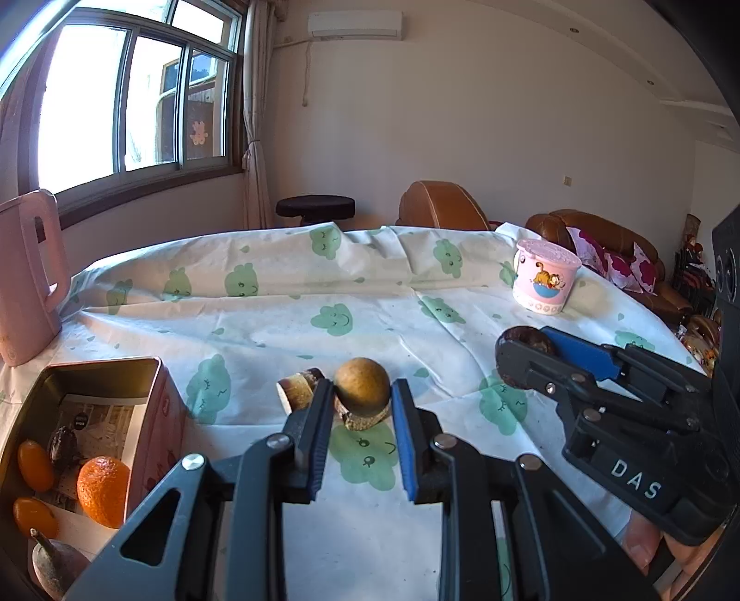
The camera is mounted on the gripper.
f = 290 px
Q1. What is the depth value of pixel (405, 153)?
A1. 2.06 m.

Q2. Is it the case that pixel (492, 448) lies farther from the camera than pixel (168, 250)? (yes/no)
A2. No.

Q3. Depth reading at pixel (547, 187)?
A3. 2.01 m.

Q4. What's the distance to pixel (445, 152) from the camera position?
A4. 2.01 m.

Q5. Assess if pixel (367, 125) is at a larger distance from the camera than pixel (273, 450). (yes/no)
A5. Yes.

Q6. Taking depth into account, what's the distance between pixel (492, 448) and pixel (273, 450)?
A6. 0.16 m.

